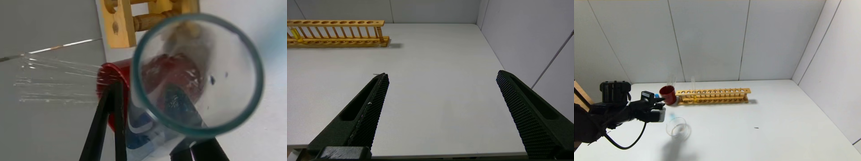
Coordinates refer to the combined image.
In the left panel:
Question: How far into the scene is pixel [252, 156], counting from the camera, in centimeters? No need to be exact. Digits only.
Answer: 27

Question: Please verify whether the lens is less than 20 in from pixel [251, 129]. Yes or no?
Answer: yes

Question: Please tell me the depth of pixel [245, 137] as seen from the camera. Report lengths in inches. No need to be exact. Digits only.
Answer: 11

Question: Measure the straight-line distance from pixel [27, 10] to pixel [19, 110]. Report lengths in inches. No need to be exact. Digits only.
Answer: 6

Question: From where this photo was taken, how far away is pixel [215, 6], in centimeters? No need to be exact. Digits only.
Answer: 26

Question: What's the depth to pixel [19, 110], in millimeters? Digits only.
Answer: 394

